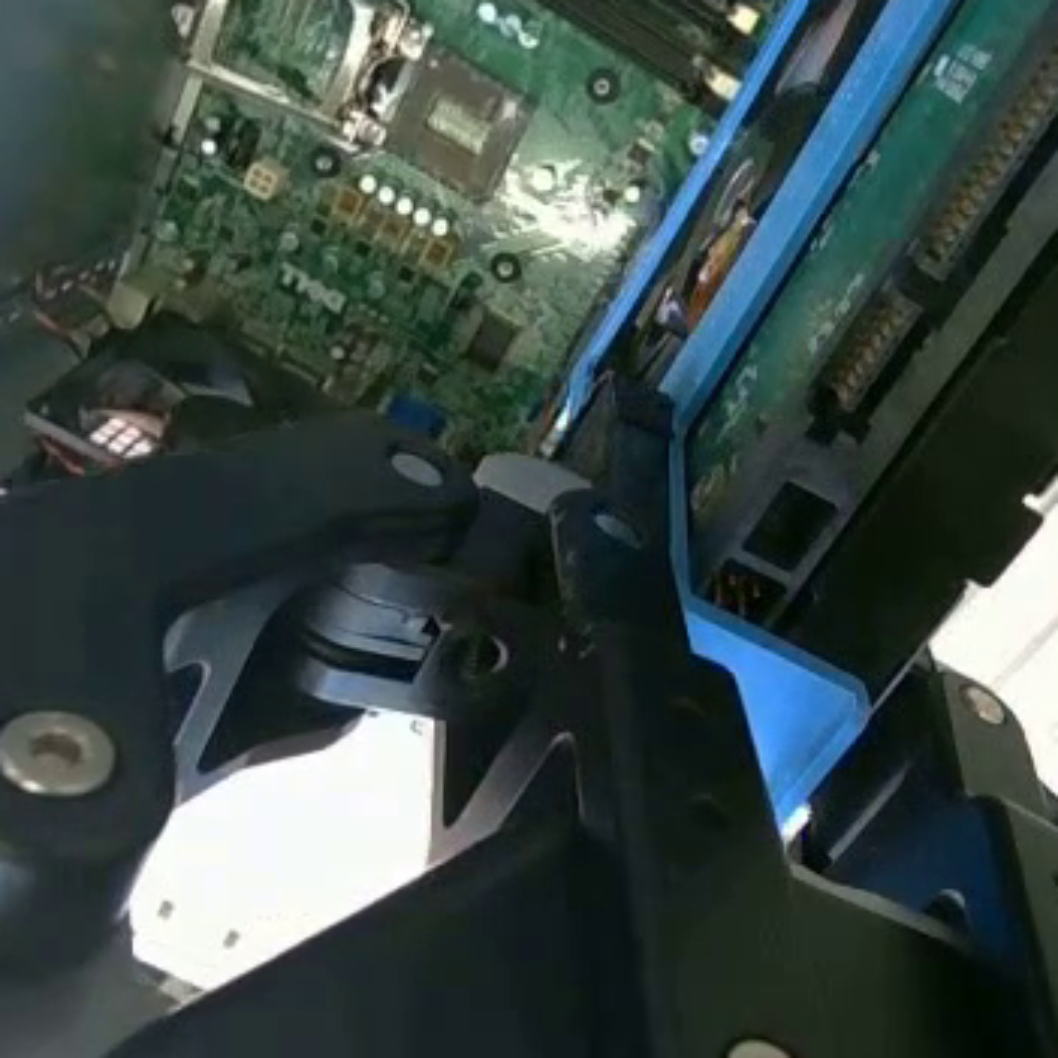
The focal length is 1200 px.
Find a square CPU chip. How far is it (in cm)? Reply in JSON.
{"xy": [459, 125], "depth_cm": 42.1}
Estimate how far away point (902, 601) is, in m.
0.13
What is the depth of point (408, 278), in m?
0.45
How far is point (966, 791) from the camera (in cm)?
11.2
